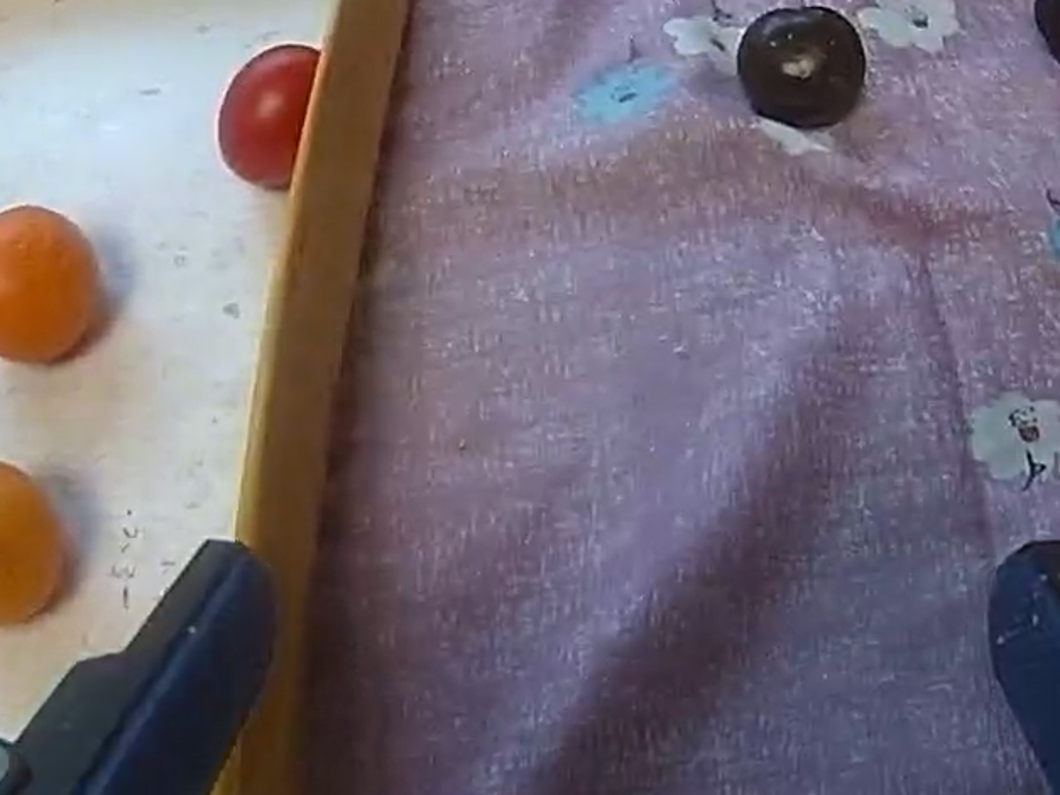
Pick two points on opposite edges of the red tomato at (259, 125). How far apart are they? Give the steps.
Real span ≈ 3.0 cm
Opposite edges: (247, 179), (278, 46)
Span in pixels = sqrt((278 - 247)^2 + (179 - 46)^2) = 137 px
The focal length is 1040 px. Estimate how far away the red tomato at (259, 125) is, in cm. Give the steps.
Distance = focal length * real span / span in pixels = 1040 * 3.0 / 137 = 22.8 cm
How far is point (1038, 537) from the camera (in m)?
0.170
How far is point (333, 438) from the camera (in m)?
0.195
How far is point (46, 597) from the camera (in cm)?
17.0
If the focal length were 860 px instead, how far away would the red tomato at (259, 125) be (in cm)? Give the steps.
Distance = focal length * real span / span in pixels = 860 * 3.0 / 137 = 18.8 cm
